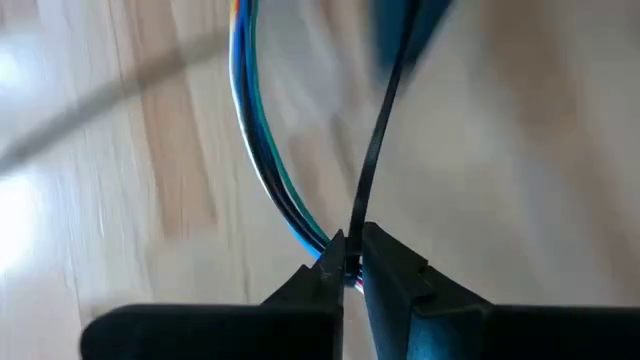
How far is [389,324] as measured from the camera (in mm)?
71

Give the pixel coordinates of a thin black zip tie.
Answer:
(379, 141)

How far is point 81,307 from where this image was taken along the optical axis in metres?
0.167

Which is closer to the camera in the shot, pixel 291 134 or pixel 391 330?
pixel 391 330

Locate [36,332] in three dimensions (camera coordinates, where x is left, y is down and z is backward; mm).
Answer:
(151, 79, -170)

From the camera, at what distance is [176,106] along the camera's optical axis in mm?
172

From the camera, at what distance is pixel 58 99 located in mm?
186

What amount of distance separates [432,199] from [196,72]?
0.137 meters

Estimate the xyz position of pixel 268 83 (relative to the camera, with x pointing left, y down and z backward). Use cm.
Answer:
(2.7, -5.0, -16.4)

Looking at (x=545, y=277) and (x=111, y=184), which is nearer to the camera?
(x=545, y=277)

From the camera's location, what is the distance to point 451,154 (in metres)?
0.144

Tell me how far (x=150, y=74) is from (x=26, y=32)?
0.309 ft

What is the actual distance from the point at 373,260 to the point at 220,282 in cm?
10.1

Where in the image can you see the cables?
[262,161]

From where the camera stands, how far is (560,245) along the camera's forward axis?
0.132 meters

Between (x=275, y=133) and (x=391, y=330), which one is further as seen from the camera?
(x=275, y=133)

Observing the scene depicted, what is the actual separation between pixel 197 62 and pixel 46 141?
0.101 metres

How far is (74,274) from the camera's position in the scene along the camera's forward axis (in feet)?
0.559

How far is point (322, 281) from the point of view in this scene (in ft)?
0.216
